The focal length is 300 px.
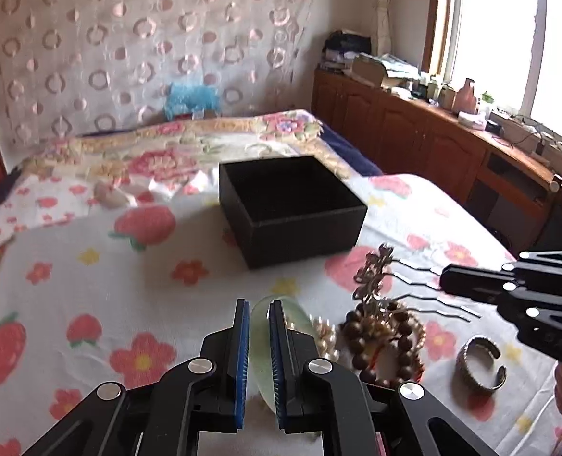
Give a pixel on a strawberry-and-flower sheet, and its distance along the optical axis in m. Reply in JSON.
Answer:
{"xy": [106, 293], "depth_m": 0.239}

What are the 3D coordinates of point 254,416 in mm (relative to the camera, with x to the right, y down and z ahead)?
(-17, 131, 175)

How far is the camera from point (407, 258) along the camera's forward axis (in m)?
0.326

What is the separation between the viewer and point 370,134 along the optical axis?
5.869 ft

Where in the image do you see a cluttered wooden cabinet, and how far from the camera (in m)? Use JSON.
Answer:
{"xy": [428, 135], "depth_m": 1.381}

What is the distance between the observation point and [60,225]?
30.4cm

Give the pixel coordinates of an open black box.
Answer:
[293, 211]

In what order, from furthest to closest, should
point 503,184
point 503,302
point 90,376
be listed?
1. point 503,184
2. point 90,376
3. point 503,302

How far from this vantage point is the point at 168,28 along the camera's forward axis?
152.5cm

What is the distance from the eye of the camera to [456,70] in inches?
62.40

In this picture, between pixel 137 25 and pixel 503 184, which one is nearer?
pixel 503 184

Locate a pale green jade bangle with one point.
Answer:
(260, 331)

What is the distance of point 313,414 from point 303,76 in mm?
2398

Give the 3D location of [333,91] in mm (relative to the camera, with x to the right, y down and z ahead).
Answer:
(401, -1010, 2015)

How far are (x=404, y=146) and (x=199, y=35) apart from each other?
1507 millimetres

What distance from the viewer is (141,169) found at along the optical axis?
0.993m

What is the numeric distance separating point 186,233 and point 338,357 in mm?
208

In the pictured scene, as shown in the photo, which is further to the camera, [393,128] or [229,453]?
[393,128]

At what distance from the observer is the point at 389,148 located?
1.670m

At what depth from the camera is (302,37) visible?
1.898 meters

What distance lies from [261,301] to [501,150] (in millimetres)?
1331
